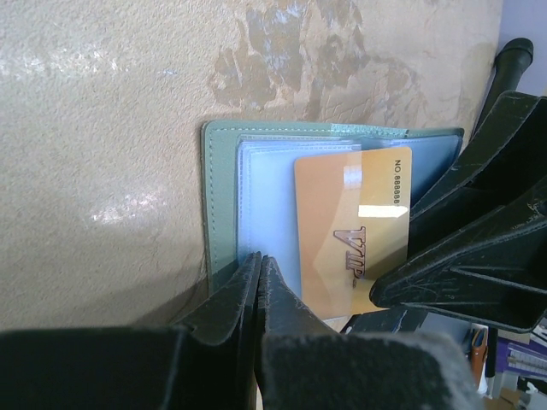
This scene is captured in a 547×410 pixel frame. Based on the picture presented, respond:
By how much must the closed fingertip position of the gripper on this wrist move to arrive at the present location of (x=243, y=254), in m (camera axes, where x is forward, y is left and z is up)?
(-0.006, 0.007, 0.004)

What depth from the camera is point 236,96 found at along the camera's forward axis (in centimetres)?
13.5

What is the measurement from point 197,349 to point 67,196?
7.6 cm

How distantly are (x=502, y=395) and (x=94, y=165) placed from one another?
10.210ft

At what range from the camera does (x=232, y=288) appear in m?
0.10

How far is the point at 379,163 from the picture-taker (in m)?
0.14

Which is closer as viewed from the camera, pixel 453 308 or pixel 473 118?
pixel 453 308

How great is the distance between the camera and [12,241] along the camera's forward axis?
8.5 centimetres

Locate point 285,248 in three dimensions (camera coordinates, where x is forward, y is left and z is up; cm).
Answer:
(15.0, -0.3, -1.9)

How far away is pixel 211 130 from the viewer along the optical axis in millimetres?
124

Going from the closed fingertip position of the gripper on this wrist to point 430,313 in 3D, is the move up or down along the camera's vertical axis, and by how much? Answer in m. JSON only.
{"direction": "down", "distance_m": 0.111}

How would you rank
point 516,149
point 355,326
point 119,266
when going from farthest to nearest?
point 355,326, point 516,149, point 119,266

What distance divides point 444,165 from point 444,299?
6.9 centimetres

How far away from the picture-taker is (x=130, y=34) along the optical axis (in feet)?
0.33

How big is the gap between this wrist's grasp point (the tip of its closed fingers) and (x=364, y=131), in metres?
0.07

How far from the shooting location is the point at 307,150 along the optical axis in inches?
5.57

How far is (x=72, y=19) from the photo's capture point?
0.09 metres

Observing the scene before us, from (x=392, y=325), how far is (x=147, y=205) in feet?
0.92

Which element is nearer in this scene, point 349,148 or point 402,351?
point 402,351

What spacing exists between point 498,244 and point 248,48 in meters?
0.13

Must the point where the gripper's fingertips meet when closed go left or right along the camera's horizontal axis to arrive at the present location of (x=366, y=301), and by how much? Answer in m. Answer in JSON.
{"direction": "right", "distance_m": 0.049}

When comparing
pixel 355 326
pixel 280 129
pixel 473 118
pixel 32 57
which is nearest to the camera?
pixel 32 57

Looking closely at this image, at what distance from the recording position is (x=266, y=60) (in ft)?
0.47

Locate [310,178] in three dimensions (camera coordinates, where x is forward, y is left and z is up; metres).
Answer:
(0.141, -0.013, 0.012)

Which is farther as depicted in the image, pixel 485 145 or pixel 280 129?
pixel 485 145

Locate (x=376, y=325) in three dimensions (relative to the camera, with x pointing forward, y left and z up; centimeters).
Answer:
(29.1, -8.6, -10.4)

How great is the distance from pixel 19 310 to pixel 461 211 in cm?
18.2
